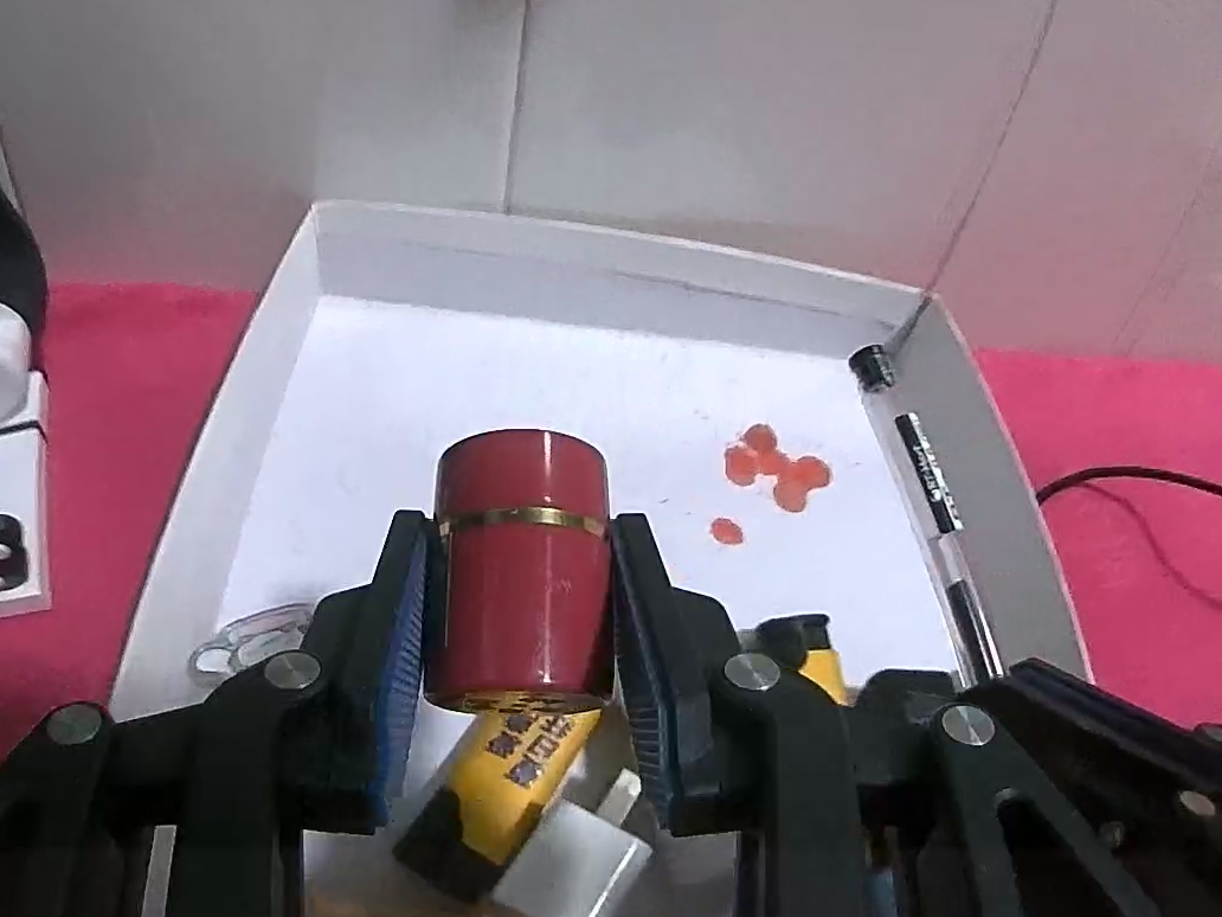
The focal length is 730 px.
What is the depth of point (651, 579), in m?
0.099
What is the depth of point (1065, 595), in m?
0.170
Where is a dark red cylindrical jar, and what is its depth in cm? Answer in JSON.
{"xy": [521, 494], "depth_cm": 10.6}
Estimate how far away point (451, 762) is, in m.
0.166
